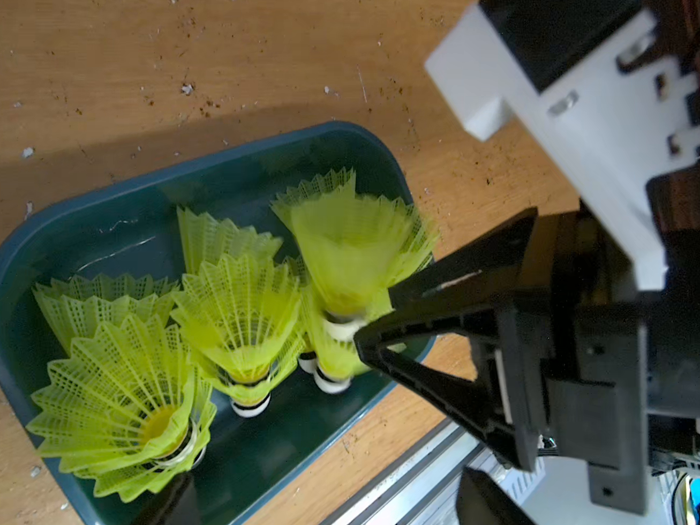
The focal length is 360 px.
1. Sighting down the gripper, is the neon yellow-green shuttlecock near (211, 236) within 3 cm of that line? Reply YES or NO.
NO
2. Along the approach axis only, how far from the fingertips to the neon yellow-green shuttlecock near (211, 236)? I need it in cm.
approx. 12.9 cm
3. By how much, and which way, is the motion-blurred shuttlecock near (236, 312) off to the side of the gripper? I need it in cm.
4.4 cm to the left
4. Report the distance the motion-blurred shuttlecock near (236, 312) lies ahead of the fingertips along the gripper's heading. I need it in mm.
approx. 103 mm
